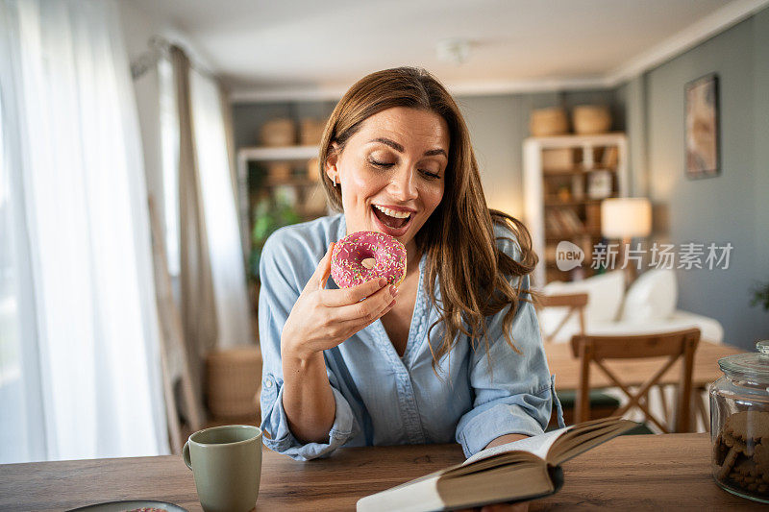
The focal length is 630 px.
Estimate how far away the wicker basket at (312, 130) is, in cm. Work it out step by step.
Opposite edges: (312, 117), (312, 146)
True span ≈ 29.2 cm
Apparent span = 146 - 117 = 29 px
Distance from the camera = focal length * true span / apparent span = 630 * 29.2 / 29 = 634.3 cm
